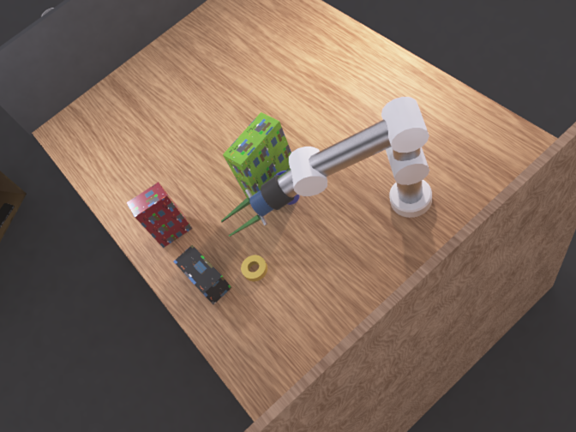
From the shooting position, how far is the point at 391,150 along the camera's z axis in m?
1.338

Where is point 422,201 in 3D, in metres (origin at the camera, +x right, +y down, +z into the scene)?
(0.341, -0.036, 1.451)

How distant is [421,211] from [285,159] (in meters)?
0.389

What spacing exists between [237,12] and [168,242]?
938 mm

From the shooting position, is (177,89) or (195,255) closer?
(195,255)

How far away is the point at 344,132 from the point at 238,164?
39.8 centimetres

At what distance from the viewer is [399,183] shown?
4.592 ft

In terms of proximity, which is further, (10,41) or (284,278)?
(10,41)

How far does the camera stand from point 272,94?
5.932 ft

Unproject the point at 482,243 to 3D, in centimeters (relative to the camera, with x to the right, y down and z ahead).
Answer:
(40.4, 5.8, 118.7)

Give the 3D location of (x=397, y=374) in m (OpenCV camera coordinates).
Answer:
(0.267, 0.386, 1.391)

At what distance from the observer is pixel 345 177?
5.202ft

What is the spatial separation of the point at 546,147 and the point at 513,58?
1.361 m

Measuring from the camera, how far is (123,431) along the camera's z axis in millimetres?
2206

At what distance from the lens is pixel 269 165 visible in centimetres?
151.0

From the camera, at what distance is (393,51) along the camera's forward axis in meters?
1.780

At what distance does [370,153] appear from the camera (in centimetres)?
127.0

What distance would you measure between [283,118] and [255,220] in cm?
44.9

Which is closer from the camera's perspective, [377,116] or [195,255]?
[195,255]

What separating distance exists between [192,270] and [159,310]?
1.059 m

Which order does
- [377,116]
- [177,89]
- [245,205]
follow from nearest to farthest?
[245,205], [377,116], [177,89]

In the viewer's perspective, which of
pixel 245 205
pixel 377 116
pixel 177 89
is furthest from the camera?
pixel 177 89

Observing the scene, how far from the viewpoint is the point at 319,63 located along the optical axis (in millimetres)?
1827
